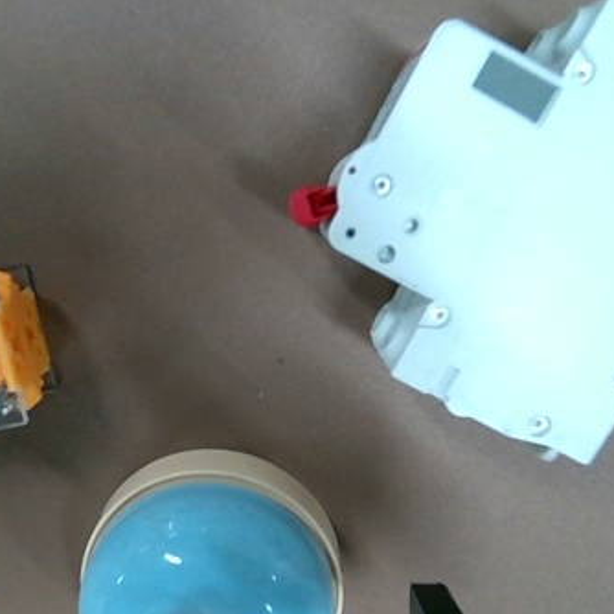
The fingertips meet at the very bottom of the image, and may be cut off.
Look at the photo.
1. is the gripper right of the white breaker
nope
